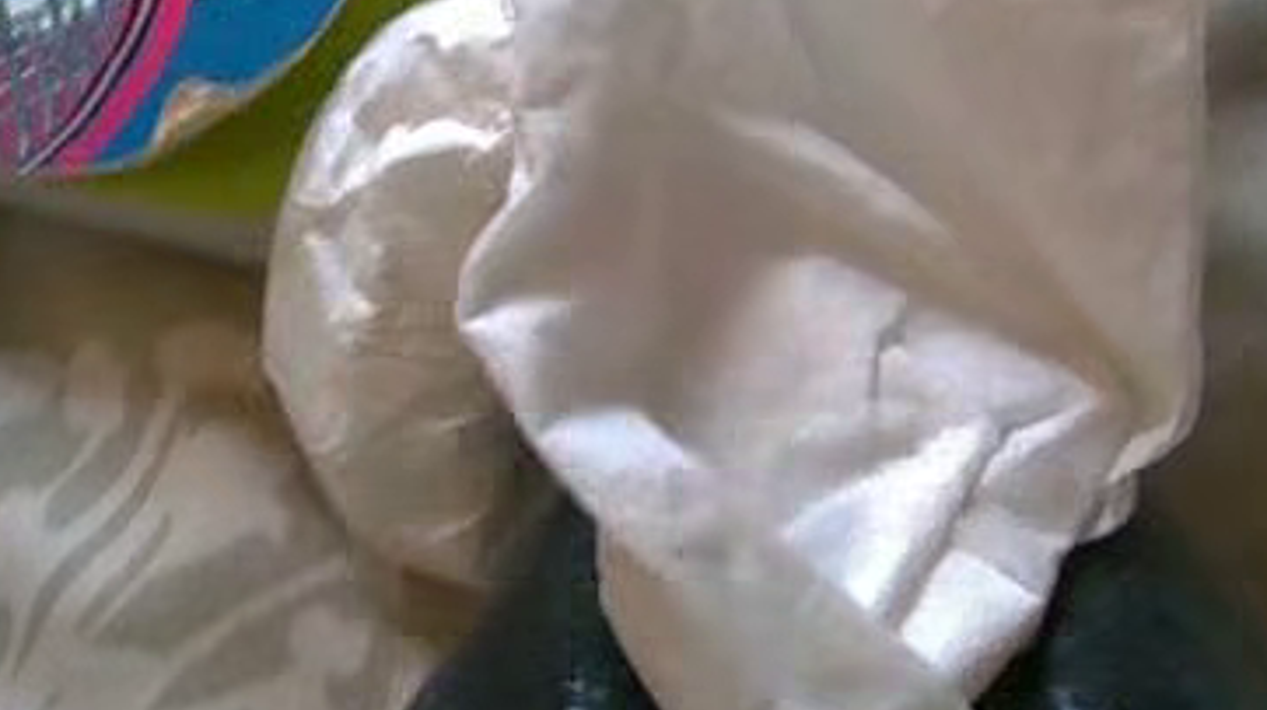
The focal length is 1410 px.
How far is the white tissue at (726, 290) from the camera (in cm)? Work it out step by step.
Real span ≈ 3.9 cm
Opposite edges: (460, 290), (1195, 290)
Span in pixels = 1195 - 460 = 735 px
Distance = focal length · real span / span in pixels = 1410 · 3.9 / 735 = 7.5 cm
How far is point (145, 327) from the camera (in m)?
0.11
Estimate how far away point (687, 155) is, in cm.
7.6
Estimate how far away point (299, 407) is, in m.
0.09
